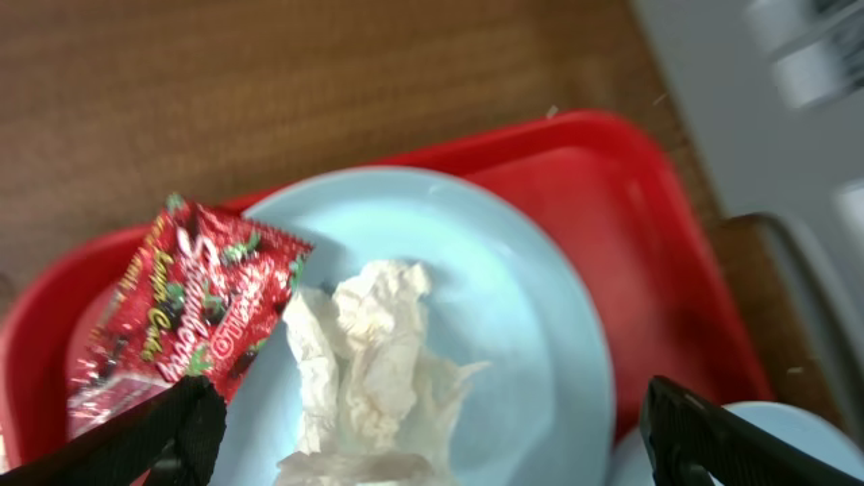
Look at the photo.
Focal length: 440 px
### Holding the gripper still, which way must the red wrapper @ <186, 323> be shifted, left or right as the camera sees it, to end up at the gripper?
right

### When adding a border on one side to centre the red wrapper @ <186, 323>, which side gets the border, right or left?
left

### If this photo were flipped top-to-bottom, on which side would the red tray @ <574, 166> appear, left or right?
right

